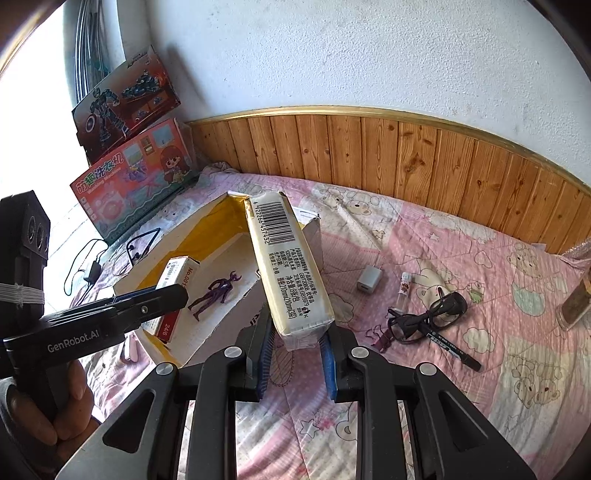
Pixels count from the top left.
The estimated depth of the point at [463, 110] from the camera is 309 mm.
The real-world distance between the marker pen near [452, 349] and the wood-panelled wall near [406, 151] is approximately 426 mm.
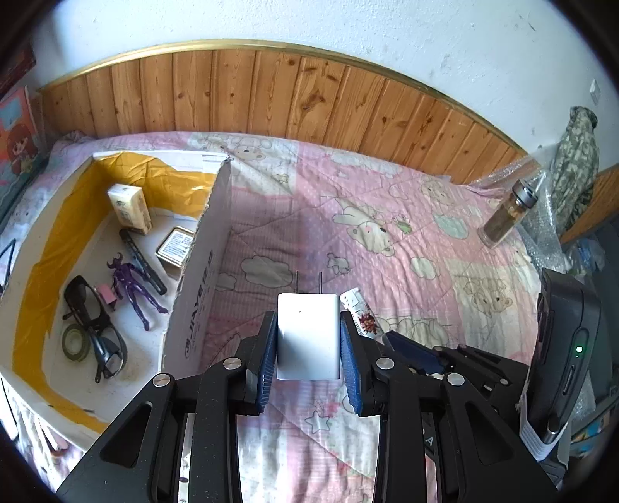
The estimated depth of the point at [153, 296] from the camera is 248 mm.
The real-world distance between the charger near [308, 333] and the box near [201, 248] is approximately 126 mm.
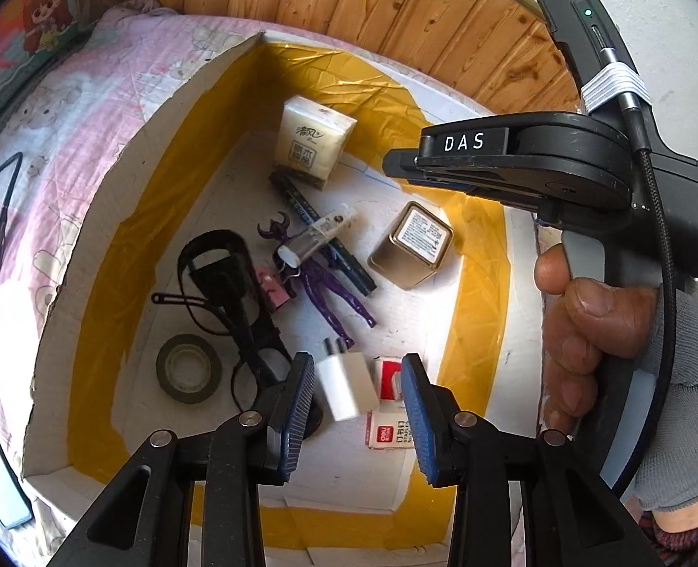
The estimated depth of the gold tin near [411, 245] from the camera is 220 mm.
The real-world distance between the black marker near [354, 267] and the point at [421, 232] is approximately 60 mm.
